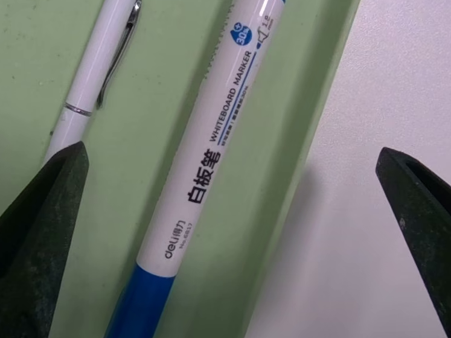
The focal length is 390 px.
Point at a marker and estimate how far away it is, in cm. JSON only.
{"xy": [259, 2], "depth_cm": 12.0}
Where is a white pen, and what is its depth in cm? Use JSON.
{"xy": [120, 11], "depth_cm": 12.3}
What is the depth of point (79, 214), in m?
0.139
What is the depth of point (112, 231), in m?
0.141
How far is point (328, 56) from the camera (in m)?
0.132
